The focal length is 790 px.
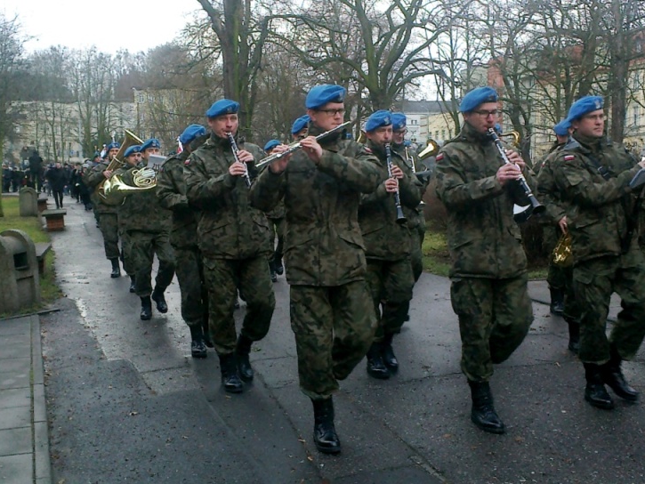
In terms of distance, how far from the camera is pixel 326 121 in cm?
473

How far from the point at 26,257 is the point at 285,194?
5573mm

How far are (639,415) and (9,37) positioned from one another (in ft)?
70.3

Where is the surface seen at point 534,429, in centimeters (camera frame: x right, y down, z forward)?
(131, 116, 482)

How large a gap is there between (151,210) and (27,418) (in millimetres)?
4008

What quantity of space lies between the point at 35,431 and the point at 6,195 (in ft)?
131

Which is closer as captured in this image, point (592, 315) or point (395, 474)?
point (395, 474)

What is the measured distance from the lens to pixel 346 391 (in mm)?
5787

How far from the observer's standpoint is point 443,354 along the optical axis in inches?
268

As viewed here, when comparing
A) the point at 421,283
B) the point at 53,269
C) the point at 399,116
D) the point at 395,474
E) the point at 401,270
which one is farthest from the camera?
the point at 53,269

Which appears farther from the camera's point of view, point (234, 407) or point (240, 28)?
point (240, 28)

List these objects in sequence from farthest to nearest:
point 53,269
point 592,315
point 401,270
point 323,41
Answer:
point 323,41 > point 53,269 > point 401,270 > point 592,315

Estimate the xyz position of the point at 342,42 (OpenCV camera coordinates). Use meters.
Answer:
(0.81, -7.85, 30.86)

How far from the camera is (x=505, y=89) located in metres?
15.9

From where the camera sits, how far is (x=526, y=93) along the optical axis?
615 inches

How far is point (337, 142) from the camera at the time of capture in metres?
4.76

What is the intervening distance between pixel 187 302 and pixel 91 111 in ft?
216

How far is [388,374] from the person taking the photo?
612 centimetres

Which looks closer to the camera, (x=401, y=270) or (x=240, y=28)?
(x=401, y=270)

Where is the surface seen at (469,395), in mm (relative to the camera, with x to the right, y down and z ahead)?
(1044, 1092, 5568)

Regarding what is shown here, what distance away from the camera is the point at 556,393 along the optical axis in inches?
217

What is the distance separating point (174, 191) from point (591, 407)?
3.90 meters

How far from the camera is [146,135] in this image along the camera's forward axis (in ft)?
195
